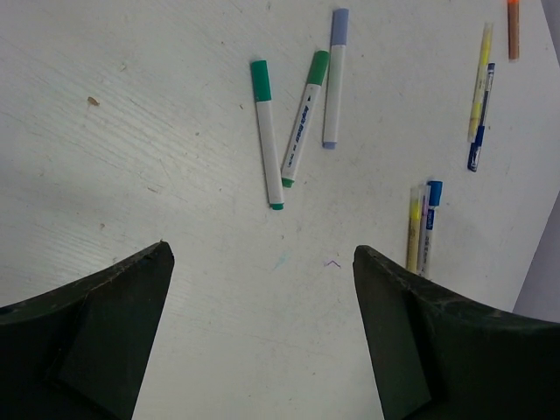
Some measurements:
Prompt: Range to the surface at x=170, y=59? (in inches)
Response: Roughly 9.2 inches.

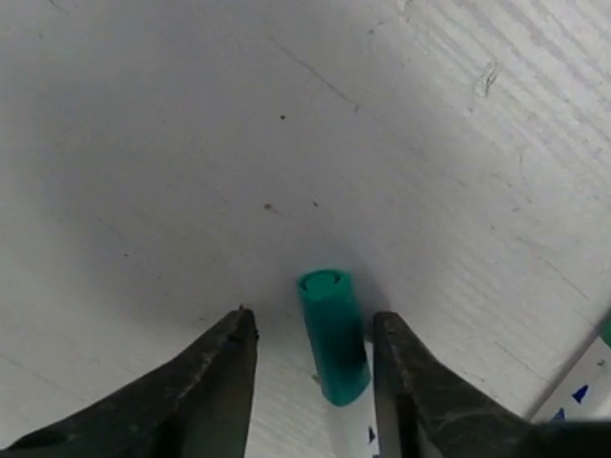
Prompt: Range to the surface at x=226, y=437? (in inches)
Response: Roughly 4.7 inches.

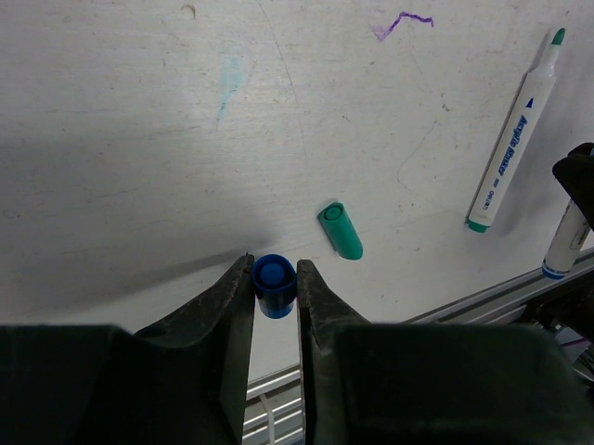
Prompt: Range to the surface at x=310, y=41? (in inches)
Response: Roughly 4.8 inches.

